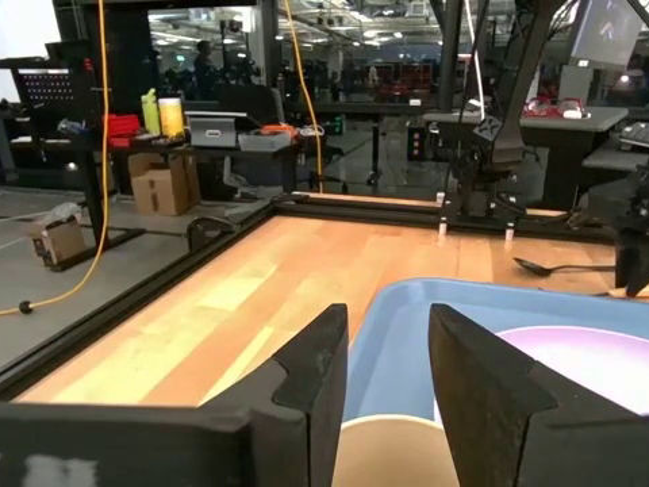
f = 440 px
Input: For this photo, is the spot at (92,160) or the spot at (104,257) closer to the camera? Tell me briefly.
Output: Looks like the spot at (92,160).
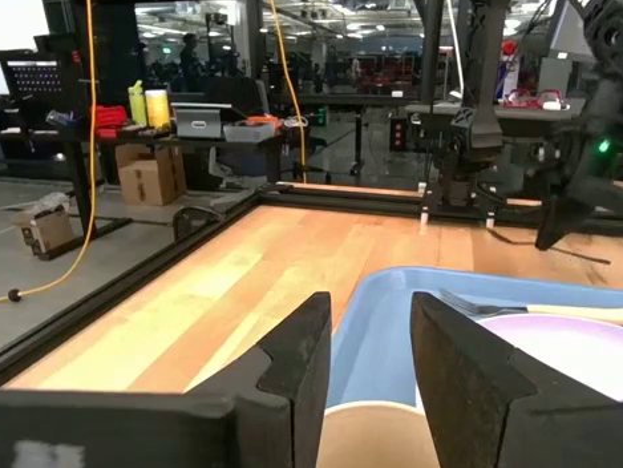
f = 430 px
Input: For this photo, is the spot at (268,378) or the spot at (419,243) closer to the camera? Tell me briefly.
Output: Looks like the spot at (268,378).
